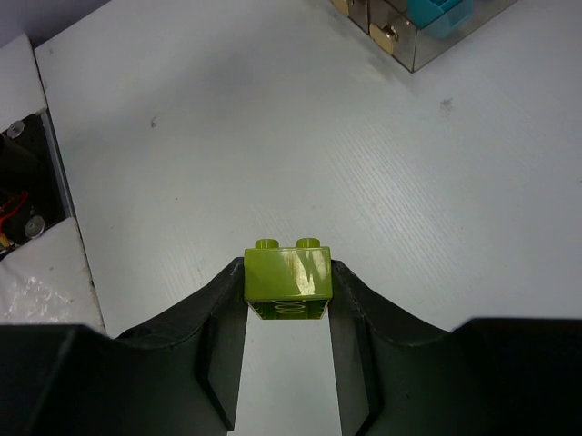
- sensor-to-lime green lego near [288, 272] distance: 5.1 inches
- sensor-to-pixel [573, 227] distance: 12.2 inches
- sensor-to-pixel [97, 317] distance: 15.4 inches
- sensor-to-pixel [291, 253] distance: 5.2 inches
